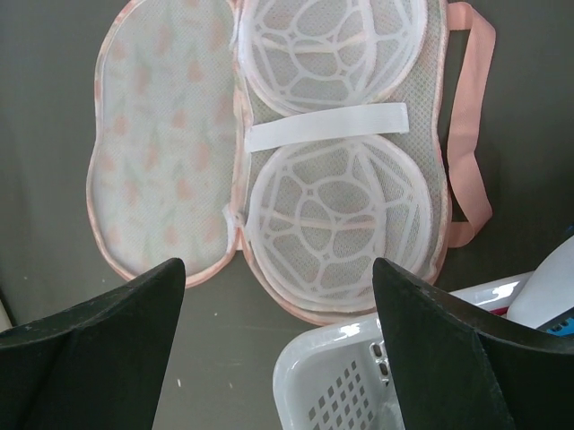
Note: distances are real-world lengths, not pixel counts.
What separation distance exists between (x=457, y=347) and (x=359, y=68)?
10.74 inches

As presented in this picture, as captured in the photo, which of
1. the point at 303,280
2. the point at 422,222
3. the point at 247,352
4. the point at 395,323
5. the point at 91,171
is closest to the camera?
the point at 395,323

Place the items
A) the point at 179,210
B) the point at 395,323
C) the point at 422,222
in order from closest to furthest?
the point at 395,323 < the point at 422,222 < the point at 179,210

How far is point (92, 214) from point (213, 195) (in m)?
0.157

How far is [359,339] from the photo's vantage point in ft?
0.661

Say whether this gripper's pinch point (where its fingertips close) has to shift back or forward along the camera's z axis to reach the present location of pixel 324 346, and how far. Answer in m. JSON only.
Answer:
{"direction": "forward", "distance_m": 0.058}

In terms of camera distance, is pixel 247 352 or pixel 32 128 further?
pixel 32 128

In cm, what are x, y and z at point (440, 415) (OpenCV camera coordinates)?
(3.8, 4.9, 8.6)

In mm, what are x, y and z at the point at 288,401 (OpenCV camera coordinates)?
(1, 114, 216)

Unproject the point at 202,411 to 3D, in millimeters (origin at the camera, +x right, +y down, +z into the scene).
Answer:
(-87, 200, 359)

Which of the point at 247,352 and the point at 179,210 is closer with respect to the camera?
the point at 247,352

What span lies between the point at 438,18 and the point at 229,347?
0.341 metres

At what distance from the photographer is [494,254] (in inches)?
10.51

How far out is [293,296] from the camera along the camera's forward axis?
11.63 inches

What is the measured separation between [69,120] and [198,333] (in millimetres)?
293

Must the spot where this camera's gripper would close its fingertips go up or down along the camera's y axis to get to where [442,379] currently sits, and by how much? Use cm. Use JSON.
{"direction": "down", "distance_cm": 1.9}

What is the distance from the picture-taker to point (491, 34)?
0.265m

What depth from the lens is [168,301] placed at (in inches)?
4.95

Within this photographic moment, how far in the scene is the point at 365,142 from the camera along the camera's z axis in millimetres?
295

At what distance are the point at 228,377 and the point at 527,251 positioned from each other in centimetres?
28.7

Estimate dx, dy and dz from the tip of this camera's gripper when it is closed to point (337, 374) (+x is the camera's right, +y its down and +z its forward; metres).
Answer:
(0.040, 0.093, 0.105)

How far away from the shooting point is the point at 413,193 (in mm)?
277

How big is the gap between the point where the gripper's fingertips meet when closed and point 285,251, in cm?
16.1

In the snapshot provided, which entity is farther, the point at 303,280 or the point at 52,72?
the point at 52,72

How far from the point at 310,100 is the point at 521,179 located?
7.07 inches

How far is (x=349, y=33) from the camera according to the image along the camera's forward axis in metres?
0.302

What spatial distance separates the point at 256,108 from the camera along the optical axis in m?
0.323
